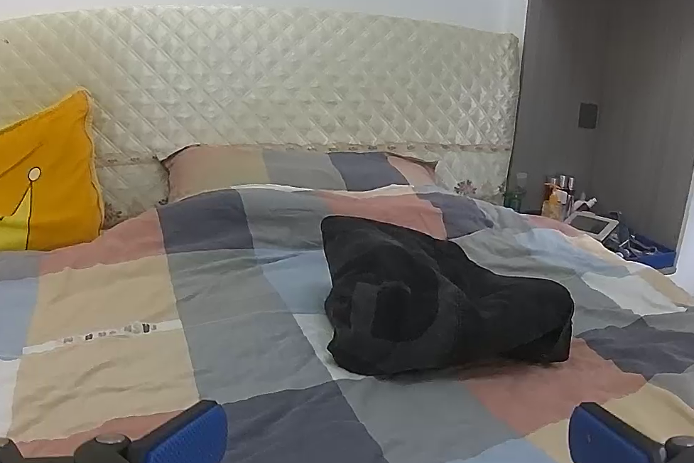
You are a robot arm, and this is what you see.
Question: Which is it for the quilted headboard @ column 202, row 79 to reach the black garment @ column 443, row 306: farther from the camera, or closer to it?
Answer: closer

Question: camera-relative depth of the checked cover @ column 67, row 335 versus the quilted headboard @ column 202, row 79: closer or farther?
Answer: closer

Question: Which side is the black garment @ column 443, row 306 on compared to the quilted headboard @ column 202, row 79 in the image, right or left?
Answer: right

